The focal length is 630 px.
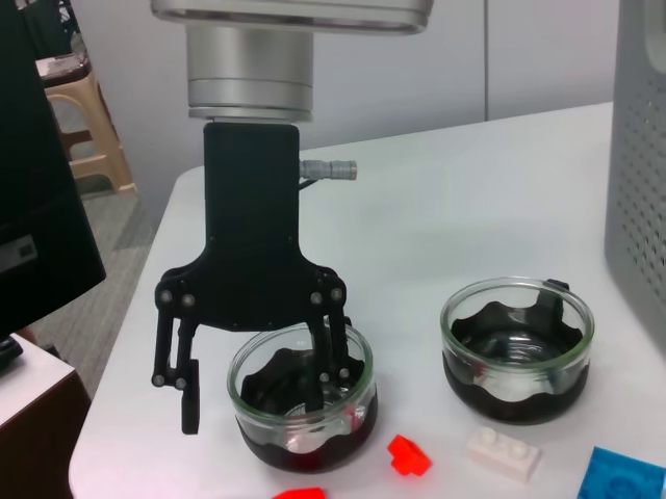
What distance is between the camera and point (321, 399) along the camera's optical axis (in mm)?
295

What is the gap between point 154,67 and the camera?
623mm

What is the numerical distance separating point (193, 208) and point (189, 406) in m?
0.31

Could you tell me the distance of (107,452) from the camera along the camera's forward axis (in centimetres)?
35.2

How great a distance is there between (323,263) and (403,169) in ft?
0.50

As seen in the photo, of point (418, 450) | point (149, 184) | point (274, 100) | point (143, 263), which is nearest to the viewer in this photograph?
point (274, 100)

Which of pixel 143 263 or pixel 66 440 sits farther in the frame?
pixel 143 263

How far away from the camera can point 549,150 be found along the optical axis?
56.9 centimetres

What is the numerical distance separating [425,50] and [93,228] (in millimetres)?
1733

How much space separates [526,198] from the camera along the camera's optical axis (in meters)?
0.51

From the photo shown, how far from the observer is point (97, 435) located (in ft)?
1.20

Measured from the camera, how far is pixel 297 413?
33.5 cm

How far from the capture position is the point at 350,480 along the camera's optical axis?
31.4 centimetres

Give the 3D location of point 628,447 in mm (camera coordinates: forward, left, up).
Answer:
(306, -139, -94)

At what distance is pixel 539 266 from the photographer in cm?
43.2

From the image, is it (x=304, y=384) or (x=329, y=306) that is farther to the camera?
(x=304, y=384)

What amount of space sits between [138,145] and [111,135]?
162.9cm

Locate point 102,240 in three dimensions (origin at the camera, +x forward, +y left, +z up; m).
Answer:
(2.019, 0.754, 0.039)

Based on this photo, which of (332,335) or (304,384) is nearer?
(332,335)

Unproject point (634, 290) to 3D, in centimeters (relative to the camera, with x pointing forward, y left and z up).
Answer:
(36.6, -17.0, -2.2)

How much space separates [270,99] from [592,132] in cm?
42.8

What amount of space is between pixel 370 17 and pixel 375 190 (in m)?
0.34

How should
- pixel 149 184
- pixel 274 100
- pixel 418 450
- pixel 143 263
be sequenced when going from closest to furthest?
pixel 274 100
pixel 418 450
pixel 149 184
pixel 143 263
